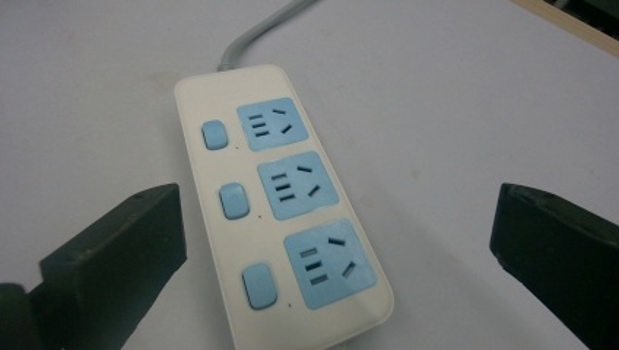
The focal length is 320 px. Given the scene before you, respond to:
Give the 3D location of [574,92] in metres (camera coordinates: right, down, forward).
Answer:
(0.231, -0.071, 0.274)

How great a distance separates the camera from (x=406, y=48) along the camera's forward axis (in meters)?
0.28

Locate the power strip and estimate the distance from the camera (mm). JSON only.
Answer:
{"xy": [281, 196], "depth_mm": 156}

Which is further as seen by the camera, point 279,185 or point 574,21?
point 574,21

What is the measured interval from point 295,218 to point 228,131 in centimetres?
6.2

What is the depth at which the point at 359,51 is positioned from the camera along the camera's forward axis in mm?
269

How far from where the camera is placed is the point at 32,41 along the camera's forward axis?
9.13 inches

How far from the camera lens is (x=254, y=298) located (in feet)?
0.43

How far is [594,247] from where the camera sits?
63 mm

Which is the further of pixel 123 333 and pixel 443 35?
pixel 443 35

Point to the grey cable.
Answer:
(260, 32)

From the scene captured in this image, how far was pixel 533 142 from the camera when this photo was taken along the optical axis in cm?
23.7

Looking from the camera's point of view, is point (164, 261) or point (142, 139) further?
point (142, 139)

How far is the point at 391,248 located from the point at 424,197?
4.3 centimetres

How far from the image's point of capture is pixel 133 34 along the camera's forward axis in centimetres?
24.9

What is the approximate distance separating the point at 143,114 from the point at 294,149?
0.364ft

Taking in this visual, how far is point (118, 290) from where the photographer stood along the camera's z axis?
6.5 centimetres

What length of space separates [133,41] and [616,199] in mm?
369

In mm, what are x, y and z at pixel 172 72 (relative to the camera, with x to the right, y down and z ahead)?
(-100, -75, 232)
